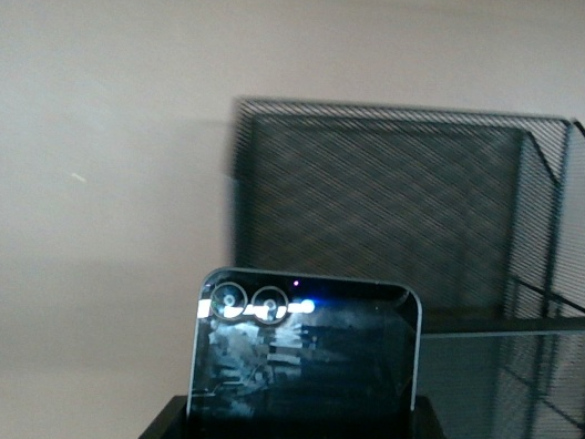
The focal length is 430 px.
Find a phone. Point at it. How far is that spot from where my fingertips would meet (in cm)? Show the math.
Where the fingertips would meet: at (303, 412), depth ≈ 16.4 cm
Phone: at (305, 359), depth ≈ 14.0 cm
Forward = object depth - fingertip depth = 14.0 - 16.4 = -2.4 cm
Right of the fingertips ≈ 0.2 cm
Down from the fingertips ≈ -2.6 cm
Straight-line distance = √(forward² + right² + down²) = √((-2.4)² + 0.2² + (-2.6)²) = 3.5 cm
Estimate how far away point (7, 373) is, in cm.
35.8
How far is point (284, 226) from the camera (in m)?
0.365
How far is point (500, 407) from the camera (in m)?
0.405
